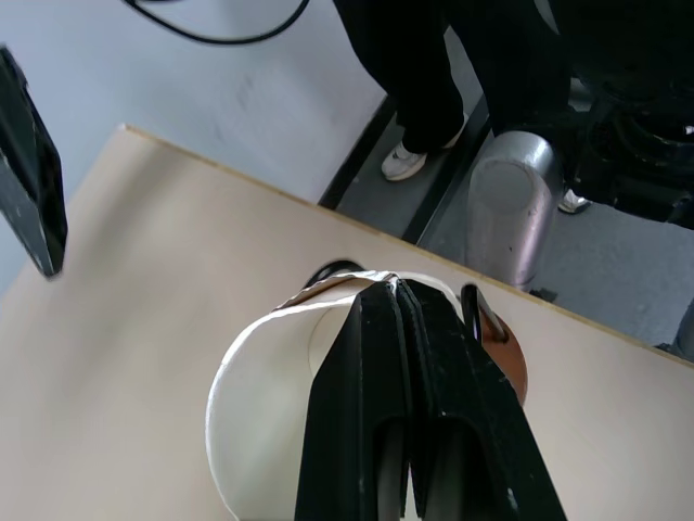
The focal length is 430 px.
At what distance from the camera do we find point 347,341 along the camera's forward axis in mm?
74

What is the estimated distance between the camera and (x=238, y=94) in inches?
32.38

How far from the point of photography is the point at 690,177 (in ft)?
1.038

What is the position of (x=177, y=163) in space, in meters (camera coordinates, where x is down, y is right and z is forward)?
(-0.112, -0.191, 0.477)

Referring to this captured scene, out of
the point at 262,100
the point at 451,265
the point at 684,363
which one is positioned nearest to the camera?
the point at 684,363

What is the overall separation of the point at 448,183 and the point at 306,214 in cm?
80.8

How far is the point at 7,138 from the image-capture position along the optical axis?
0.372 ft

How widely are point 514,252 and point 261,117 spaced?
2.092 feet

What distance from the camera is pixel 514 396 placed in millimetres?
63

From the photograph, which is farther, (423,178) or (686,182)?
(423,178)

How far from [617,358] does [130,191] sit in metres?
0.501

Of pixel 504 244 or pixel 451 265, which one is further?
pixel 504 244

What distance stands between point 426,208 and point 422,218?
0.029m

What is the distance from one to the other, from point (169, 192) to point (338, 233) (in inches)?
8.90

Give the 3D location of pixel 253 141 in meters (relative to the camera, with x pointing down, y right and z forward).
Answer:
(-0.253, -0.196, 0.887)

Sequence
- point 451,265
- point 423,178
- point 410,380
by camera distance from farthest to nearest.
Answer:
point 423,178, point 451,265, point 410,380

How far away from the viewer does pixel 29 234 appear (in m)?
0.115

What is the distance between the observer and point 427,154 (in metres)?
1.151

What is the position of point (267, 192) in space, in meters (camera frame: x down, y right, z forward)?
(-0.066, -0.075, 0.401)

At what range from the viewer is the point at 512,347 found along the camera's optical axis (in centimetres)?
25.7

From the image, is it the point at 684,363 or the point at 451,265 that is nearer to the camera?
the point at 684,363

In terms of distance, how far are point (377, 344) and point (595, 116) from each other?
347 mm

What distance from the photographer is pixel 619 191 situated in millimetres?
354
